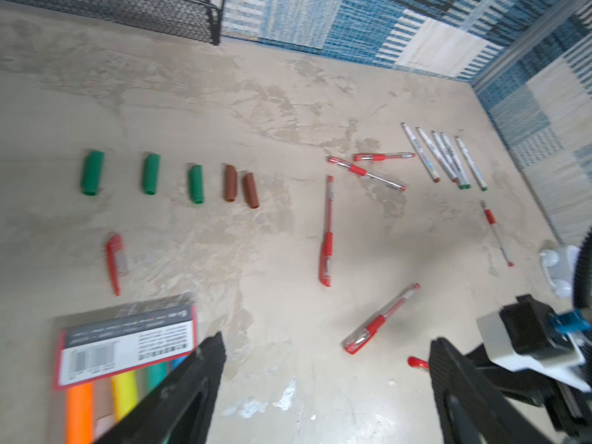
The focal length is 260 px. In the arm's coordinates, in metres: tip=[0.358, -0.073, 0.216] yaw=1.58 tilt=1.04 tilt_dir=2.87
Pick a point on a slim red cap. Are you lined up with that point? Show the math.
Slim red cap: pixel (115, 261)
Where the gripper would land if lowered vertically: (242, 357)
Error right in the picture ≈ -0.124 m
Error up in the picture ≈ 0.072 m
Picture right, in the arm's axes = (cos(yaw), sin(yaw)) = (cos(1.58), sin(1.58)) = (-0.009, 1.000)
Picture up, in the arm's axes = (-sin(yaw), cos(yaw)) = (-1.000, -0.009)
Move = error right × picture right + error up × picture up = -0.124 × (-0.009, 1.000) + 0.072 × (-1.000, -0.009) = (-0.071, -0.125) m
New position = tip + move = (0.358, -0.073) + (-0.071, -0.125) = (0.287, -0.198) m
Distance to move = √((-0.071)² + (-0.125)²) = 0.144 m
Lined up (within 0.02 m)? 0.144 ≥ 0.02, so no
